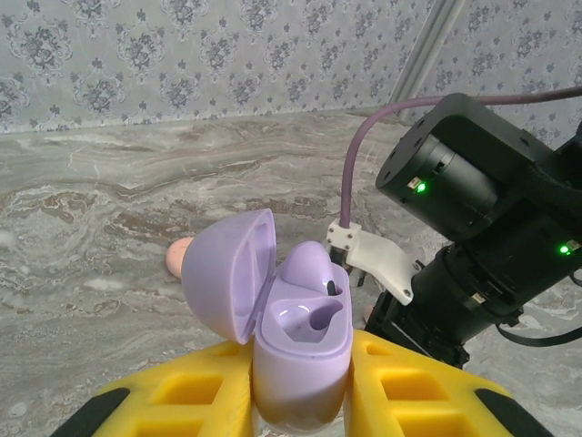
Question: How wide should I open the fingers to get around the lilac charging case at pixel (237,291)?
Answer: Looks like 4.6 centimetres.

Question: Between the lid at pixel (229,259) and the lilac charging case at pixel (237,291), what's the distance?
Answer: Roughly 0.7 centimetres in a straight line.

